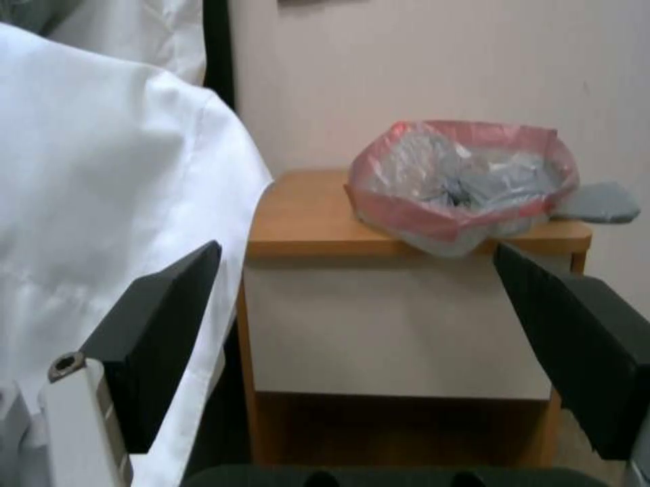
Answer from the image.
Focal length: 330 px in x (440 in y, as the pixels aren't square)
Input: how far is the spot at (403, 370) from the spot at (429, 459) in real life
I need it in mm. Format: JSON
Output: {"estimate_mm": 272}
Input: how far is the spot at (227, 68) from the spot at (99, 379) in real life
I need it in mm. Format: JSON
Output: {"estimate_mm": 677}
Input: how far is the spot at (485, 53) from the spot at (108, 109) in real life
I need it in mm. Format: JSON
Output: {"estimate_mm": 659}
